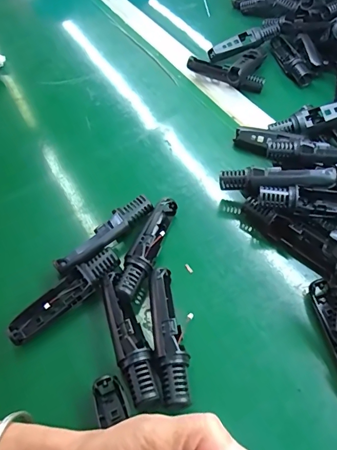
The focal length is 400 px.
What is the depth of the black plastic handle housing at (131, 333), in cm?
36.2
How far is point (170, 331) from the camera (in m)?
0.349
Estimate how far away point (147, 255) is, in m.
0.408
